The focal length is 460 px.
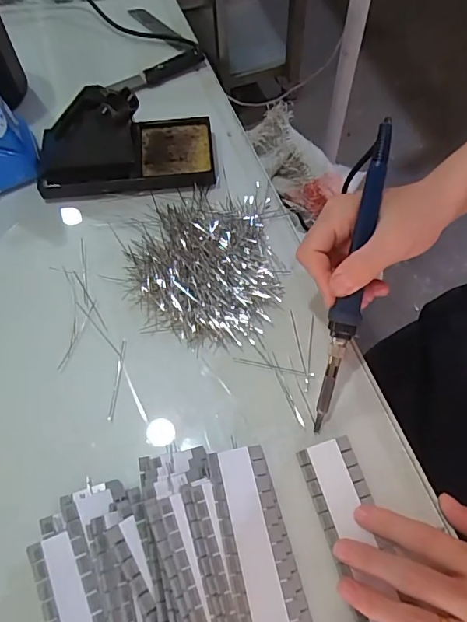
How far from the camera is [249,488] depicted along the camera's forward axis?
30.5 centimetres

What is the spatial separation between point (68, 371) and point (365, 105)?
1.441 metres

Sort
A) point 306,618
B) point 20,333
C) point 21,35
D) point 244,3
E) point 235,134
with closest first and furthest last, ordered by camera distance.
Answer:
point 306,618
point 20,333
point 235,134
point 21,35
point 244,3

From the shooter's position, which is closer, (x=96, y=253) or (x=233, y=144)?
(x=96, y=253)

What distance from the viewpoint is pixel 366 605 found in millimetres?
265

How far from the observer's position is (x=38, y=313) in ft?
1.229

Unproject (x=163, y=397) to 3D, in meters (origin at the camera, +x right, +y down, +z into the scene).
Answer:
(-0.052, 0.065, 0.345)

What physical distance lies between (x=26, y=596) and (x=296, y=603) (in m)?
0.169

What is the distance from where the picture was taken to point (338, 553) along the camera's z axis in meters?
0.283

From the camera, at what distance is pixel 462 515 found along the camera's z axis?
0.968 ft

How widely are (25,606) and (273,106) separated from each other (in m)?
0.922

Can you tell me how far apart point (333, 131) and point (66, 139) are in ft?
3.136

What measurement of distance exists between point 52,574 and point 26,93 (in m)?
0.454

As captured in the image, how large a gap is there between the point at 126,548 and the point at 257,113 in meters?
1.442

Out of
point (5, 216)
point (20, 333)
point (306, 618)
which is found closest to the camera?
point (306, 618)

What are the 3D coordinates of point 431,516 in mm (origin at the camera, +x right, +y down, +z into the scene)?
(132, 137, 301)

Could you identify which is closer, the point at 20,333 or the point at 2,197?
the point at 20,333

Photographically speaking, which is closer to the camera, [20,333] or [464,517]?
[464,517]

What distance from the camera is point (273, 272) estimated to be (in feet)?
1.266

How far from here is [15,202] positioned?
430 millimetres

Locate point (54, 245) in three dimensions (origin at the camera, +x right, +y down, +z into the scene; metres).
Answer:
(-0.155, -0.057, 0.405)

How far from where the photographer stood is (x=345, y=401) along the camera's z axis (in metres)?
0.342

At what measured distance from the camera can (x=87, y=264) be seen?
1.298 ft
